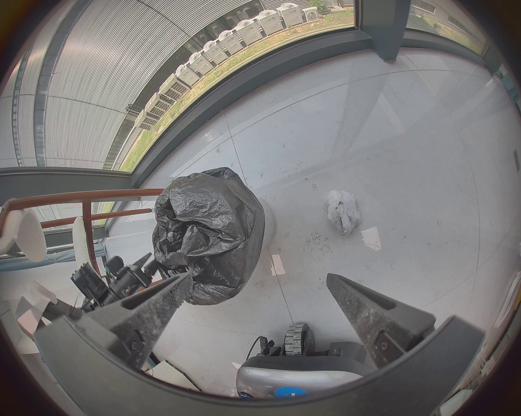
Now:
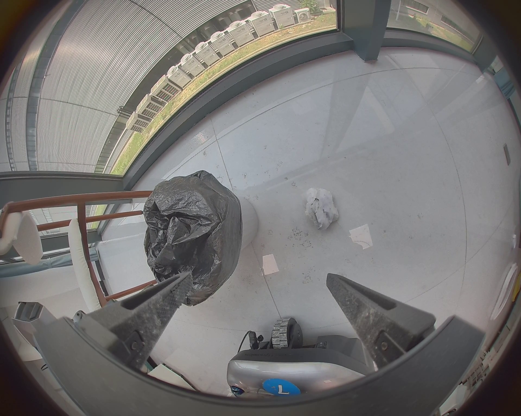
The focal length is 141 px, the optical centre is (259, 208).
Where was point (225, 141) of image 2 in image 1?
[240, 138]
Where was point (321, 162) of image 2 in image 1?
[343, 163]
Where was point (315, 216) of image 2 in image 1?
[341, 221]
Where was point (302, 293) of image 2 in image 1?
[317, 299]
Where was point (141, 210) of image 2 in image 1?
[150, 207]
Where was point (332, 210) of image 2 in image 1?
[355, 214]
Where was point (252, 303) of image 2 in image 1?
[264, 307]
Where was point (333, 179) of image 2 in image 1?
[355, 181]
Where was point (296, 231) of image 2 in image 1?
[315, 235]
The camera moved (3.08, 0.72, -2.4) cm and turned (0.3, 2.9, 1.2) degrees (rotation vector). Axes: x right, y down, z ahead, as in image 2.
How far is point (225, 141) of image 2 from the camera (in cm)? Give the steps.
In image 1: (240, 138)
Lens distortion: too large to triangulate
Depth by eye ~ 48.1 cm
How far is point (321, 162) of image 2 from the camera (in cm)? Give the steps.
In image 1: (343, 163)
Lens distortion: too large to triangulate
Depth by eye ~ 37.8 cm
